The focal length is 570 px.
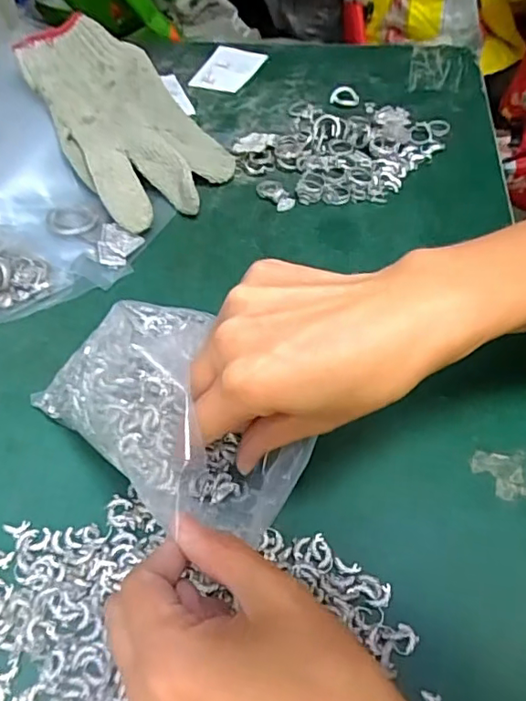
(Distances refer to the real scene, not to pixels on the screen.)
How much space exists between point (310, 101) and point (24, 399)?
14.72 inches

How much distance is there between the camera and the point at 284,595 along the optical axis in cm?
18.6

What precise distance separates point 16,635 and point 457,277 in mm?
262

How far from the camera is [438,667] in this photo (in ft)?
0.847

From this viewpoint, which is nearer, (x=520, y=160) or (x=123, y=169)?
(x=123, y=169)

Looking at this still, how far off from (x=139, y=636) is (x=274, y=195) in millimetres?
362

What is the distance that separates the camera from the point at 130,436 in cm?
28.2

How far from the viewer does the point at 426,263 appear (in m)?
0.234

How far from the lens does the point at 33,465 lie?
33.2 cm

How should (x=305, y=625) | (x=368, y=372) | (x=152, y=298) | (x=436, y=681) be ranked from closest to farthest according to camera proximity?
(x=305, y=625), (x=368, y=372), (x=436, y=681), (x=152, y=298)

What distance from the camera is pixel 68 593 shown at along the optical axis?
0.909ft

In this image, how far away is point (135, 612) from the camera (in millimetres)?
182

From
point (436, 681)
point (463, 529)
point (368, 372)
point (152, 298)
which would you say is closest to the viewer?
point (368, 372)

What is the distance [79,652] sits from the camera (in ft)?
0.853

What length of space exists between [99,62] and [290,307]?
374 mm

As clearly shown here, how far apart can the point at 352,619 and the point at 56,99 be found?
429 millimetres

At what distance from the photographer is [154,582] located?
7.49 inches

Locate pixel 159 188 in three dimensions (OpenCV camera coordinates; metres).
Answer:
(-0.083, -0.127, 0.465)

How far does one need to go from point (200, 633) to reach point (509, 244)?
201mm

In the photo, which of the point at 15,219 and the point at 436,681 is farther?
the point at 15,219

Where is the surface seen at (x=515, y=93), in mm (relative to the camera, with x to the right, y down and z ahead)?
(577, -583, 1362)

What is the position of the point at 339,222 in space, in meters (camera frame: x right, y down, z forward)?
(0.059, -0.098, 0.452)

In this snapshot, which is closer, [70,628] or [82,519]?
[70,628]
